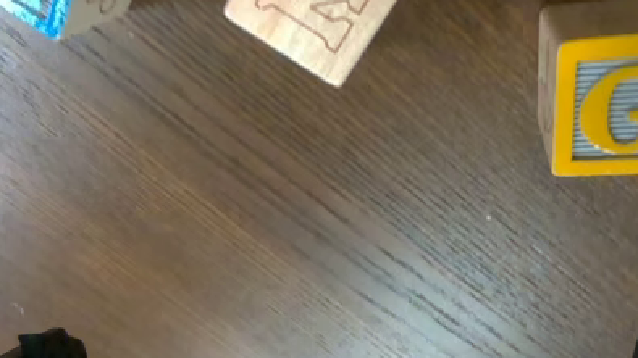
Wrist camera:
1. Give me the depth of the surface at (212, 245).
About 18.9 cm
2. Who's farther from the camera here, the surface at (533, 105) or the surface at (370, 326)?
The surface at (370, 326)
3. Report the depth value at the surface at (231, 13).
About 11.4 cm
